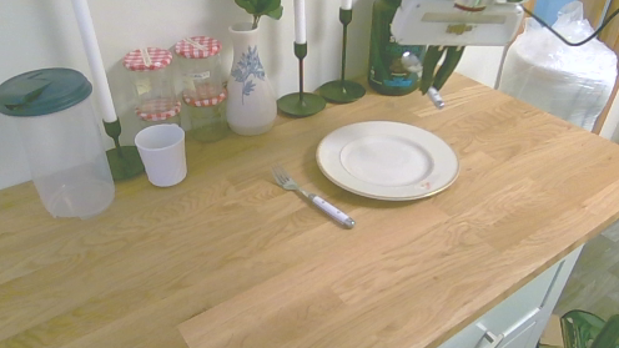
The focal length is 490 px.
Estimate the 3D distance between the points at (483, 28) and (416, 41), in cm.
10.7
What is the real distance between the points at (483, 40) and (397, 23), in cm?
15.0
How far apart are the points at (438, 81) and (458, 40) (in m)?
0.080
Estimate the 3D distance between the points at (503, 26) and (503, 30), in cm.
0.7
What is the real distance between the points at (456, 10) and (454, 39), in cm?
5.3
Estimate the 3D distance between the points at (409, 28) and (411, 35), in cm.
1.3
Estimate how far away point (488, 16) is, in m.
0.734
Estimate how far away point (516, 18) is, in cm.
73.5
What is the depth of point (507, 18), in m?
0.739
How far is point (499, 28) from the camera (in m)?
0.750
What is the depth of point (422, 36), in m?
0.733
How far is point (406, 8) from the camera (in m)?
0.699
